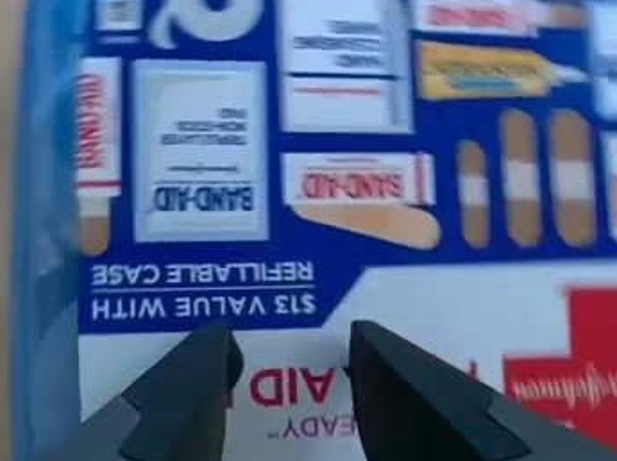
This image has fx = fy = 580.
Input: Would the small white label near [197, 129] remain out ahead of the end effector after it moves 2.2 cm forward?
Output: no
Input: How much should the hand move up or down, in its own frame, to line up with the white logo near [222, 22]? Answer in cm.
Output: up: 5.7 cm
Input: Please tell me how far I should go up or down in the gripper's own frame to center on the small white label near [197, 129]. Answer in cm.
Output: up: 3.9 cm
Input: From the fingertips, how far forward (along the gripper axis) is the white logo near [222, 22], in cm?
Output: 1.9 cm
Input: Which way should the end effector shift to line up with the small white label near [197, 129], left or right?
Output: left
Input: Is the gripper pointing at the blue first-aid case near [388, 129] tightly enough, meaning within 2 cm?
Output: no
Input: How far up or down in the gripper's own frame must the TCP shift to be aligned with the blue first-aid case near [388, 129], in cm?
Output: up: 3.9 cm
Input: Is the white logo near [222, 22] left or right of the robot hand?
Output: left
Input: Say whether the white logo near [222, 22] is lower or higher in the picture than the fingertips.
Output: higher
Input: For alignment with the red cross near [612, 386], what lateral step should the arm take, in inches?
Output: right: 2.4 in
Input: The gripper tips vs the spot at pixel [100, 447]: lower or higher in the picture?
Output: higher
